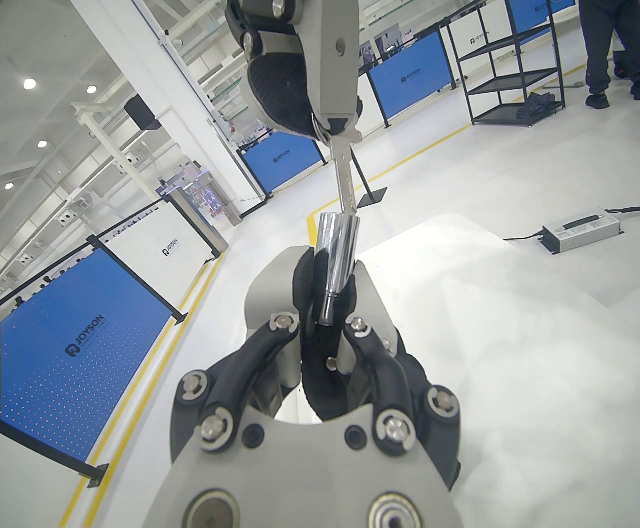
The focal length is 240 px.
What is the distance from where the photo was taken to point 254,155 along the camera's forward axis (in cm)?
488.9

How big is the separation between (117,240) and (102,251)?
257 mm

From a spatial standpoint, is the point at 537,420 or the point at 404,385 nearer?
the point at 404,385

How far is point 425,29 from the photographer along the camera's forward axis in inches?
165.96

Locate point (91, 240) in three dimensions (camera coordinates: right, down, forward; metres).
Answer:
(-2.001, -0.262, 2.133)

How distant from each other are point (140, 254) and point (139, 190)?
3.50 meters

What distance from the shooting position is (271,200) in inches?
199.47

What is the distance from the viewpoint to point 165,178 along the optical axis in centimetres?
514.3

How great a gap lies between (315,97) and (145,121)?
18.475 ft

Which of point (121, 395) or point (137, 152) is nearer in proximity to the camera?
point (121, 395)

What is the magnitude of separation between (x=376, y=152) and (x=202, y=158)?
3.29 m

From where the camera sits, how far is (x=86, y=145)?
4736 mm

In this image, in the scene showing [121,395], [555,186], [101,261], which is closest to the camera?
[555,186]

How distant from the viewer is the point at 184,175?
487.2 cm

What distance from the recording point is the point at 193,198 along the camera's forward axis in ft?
15.49

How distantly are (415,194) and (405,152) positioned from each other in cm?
131.7

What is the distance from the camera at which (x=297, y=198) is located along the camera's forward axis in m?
4.08

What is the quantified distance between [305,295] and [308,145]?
5.28m

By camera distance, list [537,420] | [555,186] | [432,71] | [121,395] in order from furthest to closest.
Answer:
[432,71] → [121,395] → [555,186] → [537,420]

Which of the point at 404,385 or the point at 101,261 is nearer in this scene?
the point at 404,385

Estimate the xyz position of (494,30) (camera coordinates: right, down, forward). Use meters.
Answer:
(3.070, -3.884, 3.451)

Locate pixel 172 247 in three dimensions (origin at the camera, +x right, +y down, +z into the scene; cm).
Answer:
(-178.6, -28.2, 315.7)

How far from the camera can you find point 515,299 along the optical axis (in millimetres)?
334
